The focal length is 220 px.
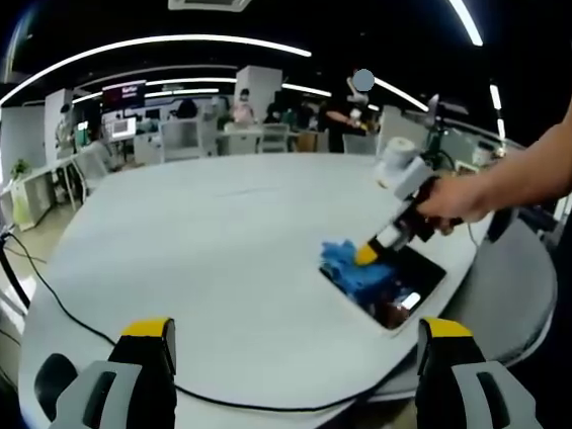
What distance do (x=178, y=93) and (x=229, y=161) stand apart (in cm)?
258.6

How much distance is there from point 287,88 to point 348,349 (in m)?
3.825

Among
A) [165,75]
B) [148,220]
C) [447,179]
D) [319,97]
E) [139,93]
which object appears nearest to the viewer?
[447,179]

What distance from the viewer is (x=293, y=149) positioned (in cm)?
359.7

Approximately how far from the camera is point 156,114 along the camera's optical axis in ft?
7.524

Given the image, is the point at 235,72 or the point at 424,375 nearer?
the point at 424,375

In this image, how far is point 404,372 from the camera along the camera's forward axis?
167mm

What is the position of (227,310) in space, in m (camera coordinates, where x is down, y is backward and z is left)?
(0.122, -0.250, 0.076)

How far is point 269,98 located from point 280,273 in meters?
3.551

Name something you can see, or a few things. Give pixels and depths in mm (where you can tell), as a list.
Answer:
- dark rectangular mirror [401,282]
- blue cloth [352,268]: 313 mm
- black cable [84,325]
- white table [209,252]: 359 mm

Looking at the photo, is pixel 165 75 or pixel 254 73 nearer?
pixel 165 75

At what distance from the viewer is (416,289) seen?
29.2 centimetres

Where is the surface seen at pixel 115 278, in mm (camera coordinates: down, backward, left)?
(102, -262, 285)

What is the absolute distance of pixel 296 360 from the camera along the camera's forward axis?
19.3cm

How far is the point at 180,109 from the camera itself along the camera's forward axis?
5.515 ft

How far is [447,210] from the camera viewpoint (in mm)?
217

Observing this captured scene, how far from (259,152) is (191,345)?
330.7 cm

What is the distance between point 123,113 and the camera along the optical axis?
1991 millimetres
